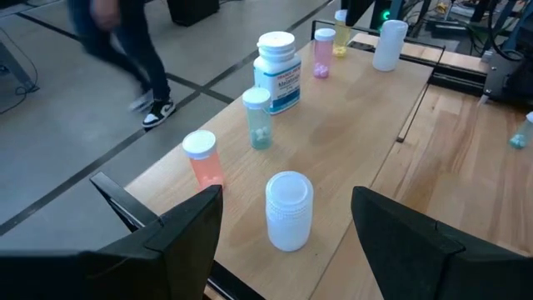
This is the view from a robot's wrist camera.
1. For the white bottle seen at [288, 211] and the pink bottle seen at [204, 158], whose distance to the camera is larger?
It's the pink bottle.
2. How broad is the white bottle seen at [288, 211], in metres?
That'd be about 0.033m.
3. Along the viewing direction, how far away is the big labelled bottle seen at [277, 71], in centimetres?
About 29.2cm.
